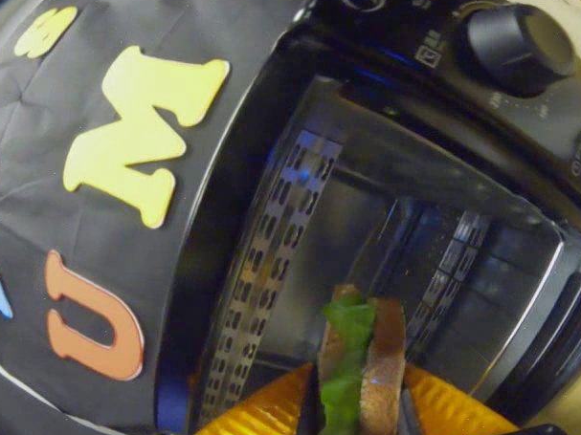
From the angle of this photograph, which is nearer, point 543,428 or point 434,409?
point 543,428

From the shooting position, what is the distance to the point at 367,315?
117mm

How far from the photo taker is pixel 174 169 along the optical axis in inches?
20.44

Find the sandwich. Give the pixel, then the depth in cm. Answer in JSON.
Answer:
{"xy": [361, 390], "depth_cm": 9.4}

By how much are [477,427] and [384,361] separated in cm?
4.7

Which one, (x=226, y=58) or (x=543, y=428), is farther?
(x=226, y=58)

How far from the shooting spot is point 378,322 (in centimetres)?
11.5

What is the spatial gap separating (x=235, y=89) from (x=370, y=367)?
51.8 centimetres

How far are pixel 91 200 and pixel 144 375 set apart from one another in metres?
0.457

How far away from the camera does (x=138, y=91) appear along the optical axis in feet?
1.646

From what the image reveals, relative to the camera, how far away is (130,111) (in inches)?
20.01

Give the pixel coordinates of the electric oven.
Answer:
(396, 208)

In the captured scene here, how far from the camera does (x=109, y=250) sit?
21.36 inches

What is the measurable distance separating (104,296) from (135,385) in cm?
27.4

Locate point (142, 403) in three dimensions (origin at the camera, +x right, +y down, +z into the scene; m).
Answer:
(-0.419, 0.524, 0.595)

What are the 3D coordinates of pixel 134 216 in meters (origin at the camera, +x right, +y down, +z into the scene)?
(-0.297, -0.009, 0.532)

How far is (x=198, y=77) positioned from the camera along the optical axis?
19.36 inches

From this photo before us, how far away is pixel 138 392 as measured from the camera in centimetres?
58.9

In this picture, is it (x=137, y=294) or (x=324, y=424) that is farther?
(x=137, y=294)
